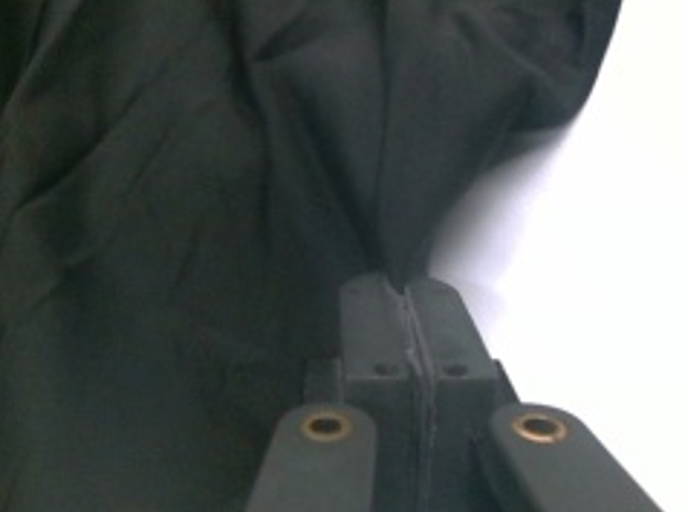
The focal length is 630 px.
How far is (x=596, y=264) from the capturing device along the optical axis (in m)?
0.14

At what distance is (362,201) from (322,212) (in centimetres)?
1.0

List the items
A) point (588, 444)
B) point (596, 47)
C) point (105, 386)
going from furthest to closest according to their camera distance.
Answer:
point (596, 47), point (105, 386), point (588, 444)

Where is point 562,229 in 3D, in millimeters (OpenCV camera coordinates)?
(50, -6, 143)

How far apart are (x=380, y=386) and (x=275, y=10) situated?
0.12 metres

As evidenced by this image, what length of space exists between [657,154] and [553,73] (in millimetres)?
34

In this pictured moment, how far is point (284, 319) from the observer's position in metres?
0.12

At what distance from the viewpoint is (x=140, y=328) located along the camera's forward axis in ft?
0.39

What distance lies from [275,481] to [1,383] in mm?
75

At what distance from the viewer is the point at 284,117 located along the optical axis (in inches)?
5.42

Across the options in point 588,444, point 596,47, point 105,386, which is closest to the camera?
point 588,444

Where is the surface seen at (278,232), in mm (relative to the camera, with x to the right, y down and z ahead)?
(-12, -4, 125)

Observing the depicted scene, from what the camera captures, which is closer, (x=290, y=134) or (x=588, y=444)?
(x=588, y=444)

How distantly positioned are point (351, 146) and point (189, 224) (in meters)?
0.04

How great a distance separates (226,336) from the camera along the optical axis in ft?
0.38

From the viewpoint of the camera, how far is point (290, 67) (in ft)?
0.47

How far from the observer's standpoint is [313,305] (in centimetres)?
11.6

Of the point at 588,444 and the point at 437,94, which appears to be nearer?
the point at 588,444

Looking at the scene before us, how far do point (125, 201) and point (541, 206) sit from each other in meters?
0.09

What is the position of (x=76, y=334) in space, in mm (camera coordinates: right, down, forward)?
(-50, 15, 117)

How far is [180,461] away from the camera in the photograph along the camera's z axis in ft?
0.33

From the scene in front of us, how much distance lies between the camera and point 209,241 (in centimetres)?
12.8

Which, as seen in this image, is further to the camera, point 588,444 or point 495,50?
point 495,50
